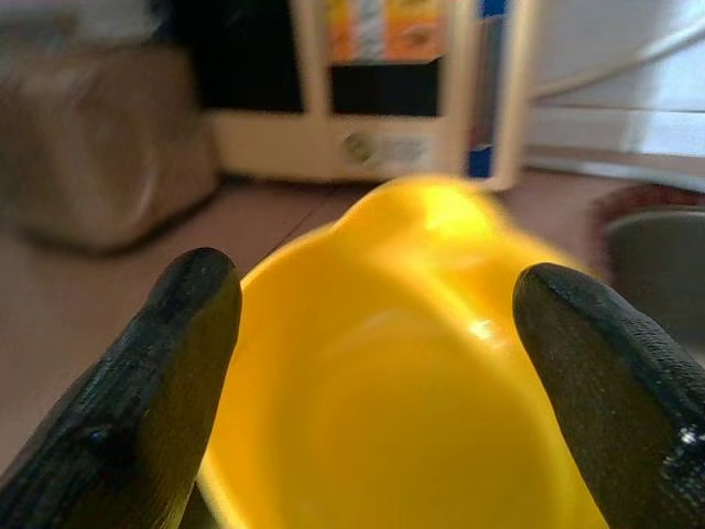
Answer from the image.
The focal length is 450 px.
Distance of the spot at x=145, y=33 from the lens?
~25.1 cm.
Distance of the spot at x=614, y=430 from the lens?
~6.8 cm.
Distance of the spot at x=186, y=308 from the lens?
~7.4 cm.
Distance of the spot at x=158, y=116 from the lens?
~26.8 cm.
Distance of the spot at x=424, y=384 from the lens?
~16.2 cm.
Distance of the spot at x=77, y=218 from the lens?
~25.6 cm.
